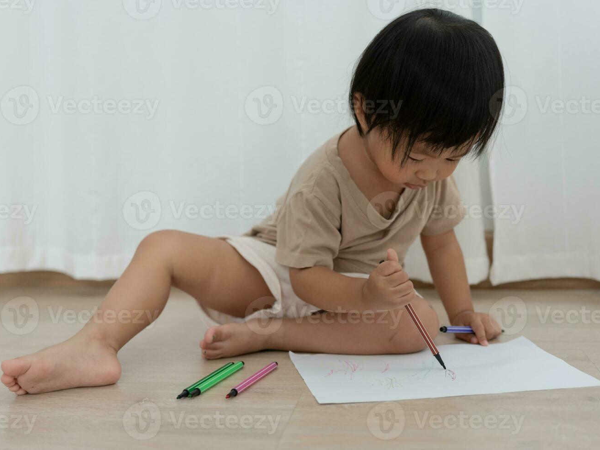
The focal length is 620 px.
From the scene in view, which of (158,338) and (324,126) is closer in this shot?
(158,338)

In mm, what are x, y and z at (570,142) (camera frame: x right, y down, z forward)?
(520, -159, 1189)

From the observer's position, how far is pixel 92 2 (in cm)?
127

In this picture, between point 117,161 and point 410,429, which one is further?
point 117,161

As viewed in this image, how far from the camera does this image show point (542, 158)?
1.21 meters

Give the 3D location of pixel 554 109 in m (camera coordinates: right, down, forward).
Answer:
(0.49, -0.22, 1.19)

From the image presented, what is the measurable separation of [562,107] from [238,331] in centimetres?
76

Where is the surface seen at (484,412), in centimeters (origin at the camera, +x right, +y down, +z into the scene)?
(20, 20, 67)

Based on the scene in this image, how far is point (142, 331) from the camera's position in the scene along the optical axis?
1.05 m

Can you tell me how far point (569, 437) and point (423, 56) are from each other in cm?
44

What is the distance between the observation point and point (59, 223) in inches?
52.4

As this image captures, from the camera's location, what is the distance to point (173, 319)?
3.76ft

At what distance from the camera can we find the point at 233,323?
90 cm

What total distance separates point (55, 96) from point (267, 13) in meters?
0.48

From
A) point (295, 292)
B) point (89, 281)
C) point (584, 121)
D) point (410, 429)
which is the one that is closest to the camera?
point (410, 429)

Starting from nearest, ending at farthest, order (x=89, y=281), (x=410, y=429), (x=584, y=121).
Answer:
(x=410, y=429), (x=584, y=121), (x=89, y=281)

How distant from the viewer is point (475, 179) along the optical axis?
1.19 m

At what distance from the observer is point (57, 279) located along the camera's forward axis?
143 cm

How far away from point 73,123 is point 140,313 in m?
0.62

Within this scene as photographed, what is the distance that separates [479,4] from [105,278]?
37.6 inches

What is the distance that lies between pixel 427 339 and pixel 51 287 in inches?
37.8

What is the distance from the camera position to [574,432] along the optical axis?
62 cm

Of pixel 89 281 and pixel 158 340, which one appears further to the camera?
pixel 89 281
